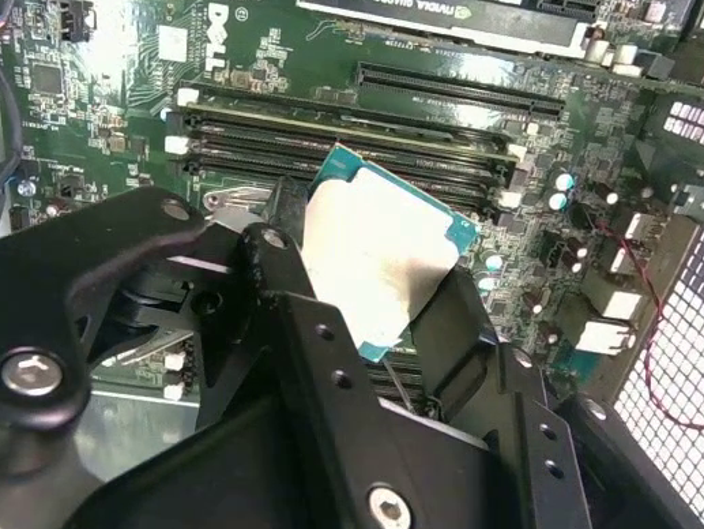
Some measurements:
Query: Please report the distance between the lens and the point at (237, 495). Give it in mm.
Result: 62 mm.
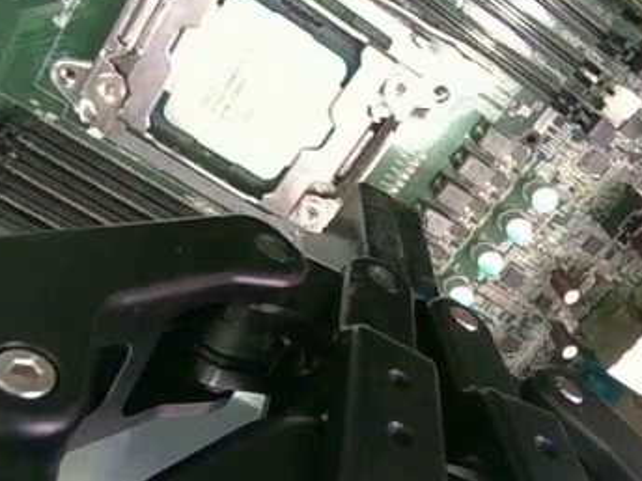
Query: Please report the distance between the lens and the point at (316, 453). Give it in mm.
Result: 83 mm.
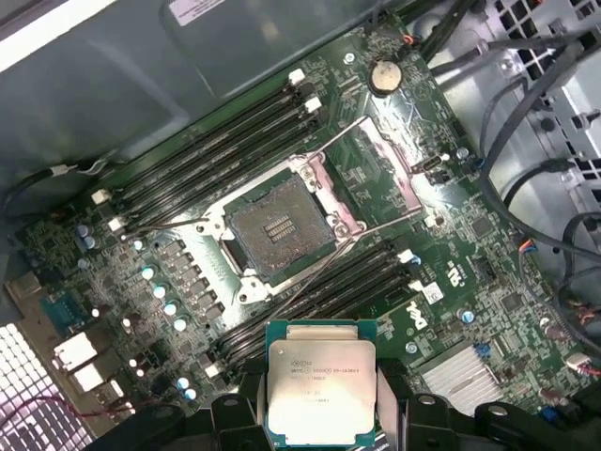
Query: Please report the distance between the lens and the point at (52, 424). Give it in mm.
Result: 209 mm.
